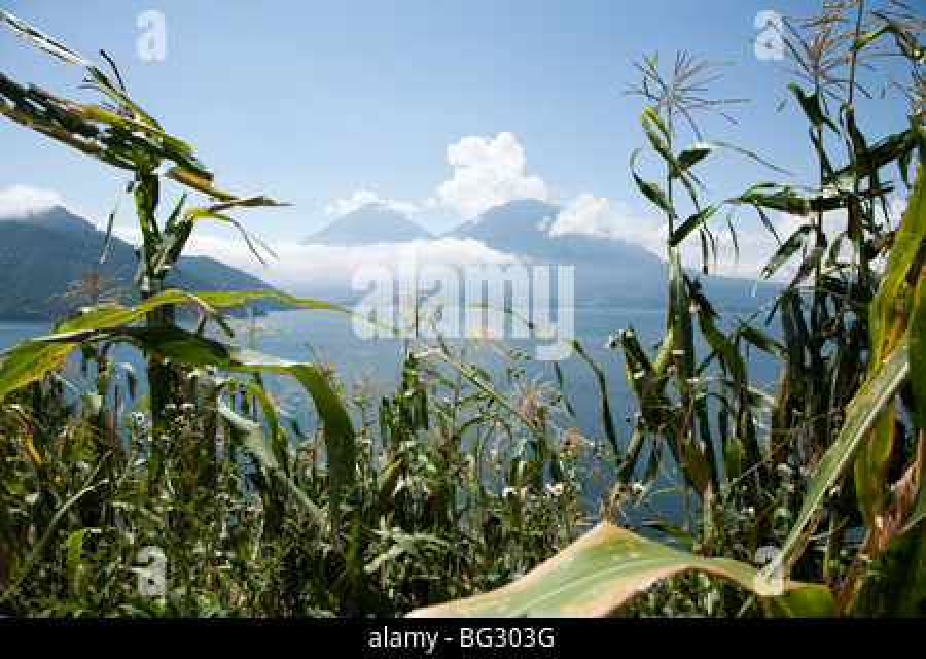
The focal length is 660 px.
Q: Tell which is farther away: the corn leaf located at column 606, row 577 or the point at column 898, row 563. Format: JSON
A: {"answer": "point at column 898, row 563"}
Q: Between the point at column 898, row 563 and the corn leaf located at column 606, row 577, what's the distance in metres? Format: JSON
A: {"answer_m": 0.428}
